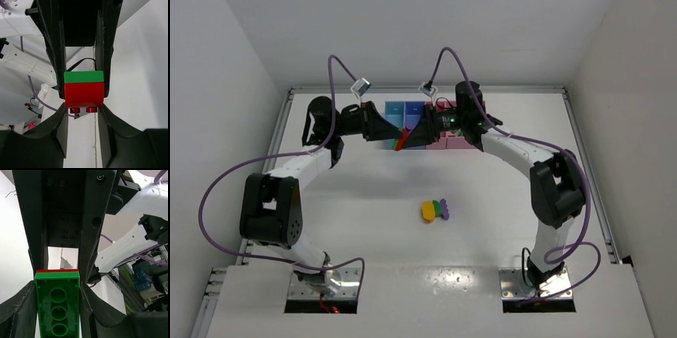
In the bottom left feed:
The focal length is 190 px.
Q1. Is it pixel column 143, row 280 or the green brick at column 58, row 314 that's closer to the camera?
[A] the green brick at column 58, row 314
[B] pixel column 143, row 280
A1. [A] the green brick at column 58, row 314

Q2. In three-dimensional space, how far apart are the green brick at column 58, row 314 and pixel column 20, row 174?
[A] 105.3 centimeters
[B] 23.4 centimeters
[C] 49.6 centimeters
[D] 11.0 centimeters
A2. [D] 11.0 centimeters

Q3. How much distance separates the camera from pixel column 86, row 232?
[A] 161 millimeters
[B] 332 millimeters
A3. [A] 161 millimeters

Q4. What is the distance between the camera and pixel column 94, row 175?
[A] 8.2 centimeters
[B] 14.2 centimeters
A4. [B] 14.2 centimeters

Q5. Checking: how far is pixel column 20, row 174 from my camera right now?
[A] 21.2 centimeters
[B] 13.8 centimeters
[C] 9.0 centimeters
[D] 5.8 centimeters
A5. [B] 13.8 centimeters

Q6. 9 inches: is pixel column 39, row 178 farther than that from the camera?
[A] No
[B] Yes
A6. [A] No

